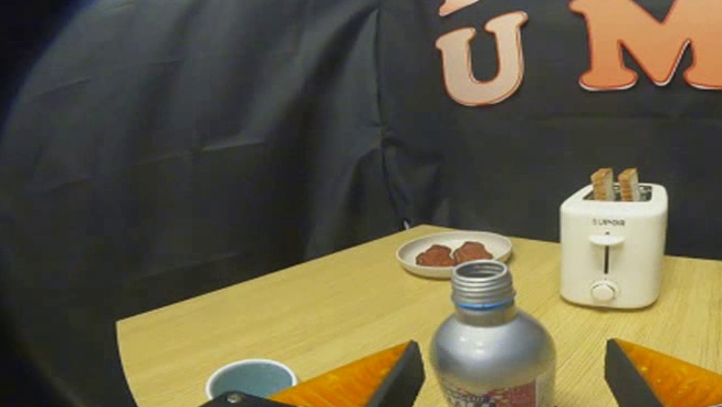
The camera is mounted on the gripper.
### what is distance of the black cloth wall at (205, 142) to the camera
A: 29.8 inches
B: 63.2 inches
A

### Need depth of the white toaster at (614, 243) from the camera.
A: 4.1 inches
B: 11.6 inches
C: 2.4 inches
D: 6.9 inches
B

### Under 20 inches from the camera, the spot at (501, 139)?
A: No
B: Yes
A

